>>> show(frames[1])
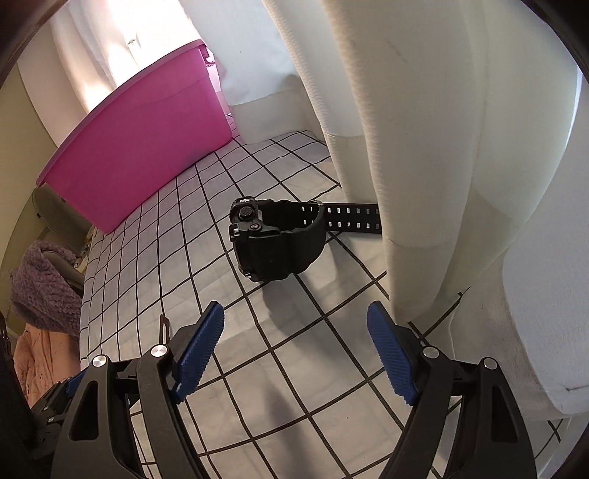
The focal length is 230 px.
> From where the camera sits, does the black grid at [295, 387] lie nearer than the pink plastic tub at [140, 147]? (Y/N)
Y
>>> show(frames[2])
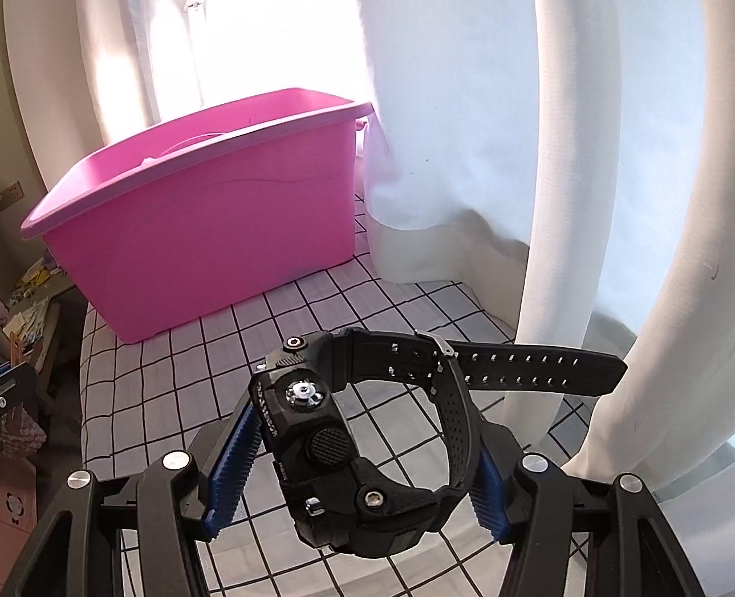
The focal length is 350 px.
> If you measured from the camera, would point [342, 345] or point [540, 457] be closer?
point [540, 457]
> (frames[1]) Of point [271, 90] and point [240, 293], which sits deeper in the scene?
point [271, 90]
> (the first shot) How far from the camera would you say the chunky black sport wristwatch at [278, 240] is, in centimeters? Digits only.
11.6
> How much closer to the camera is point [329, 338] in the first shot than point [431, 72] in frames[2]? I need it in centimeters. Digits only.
12.4
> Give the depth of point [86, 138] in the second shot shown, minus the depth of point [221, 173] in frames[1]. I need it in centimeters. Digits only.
24.9
